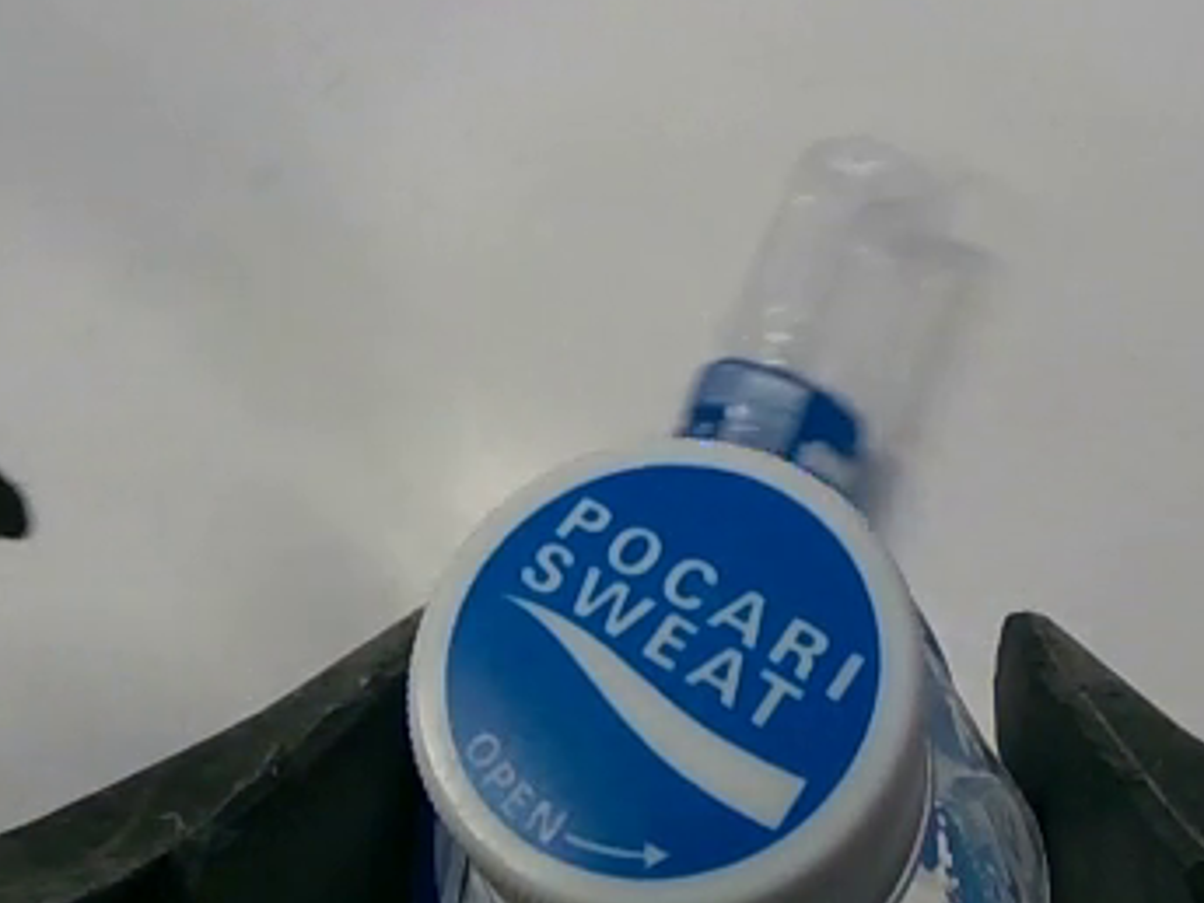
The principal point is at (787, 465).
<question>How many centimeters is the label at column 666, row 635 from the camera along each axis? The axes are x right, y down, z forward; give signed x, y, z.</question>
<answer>(-0.8, 1.1, 8.9)</answer>
